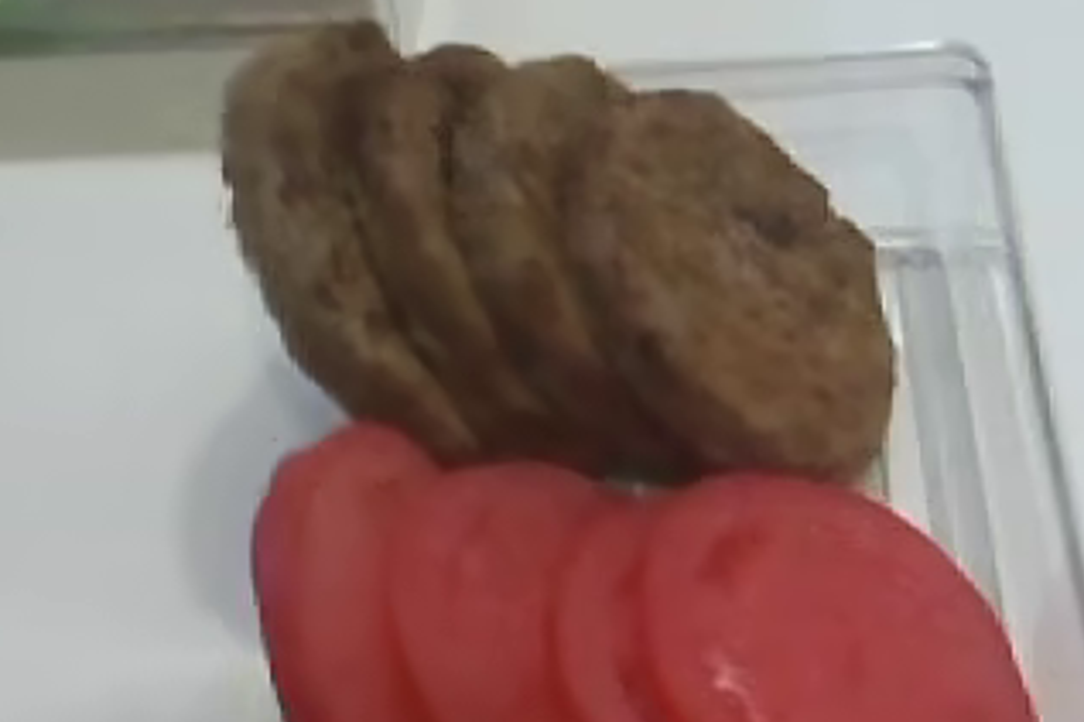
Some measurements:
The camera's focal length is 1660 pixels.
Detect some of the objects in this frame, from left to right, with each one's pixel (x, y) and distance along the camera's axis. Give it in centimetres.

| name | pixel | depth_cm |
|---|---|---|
| brown burger patty | [285, 145] | 30.4 |
| brown burger patty | [405, 118] | 32.0 |
| brown burger patty | [514, 155] | 32.1 |
| brown burger patty | [730, 285] | 33.6 |

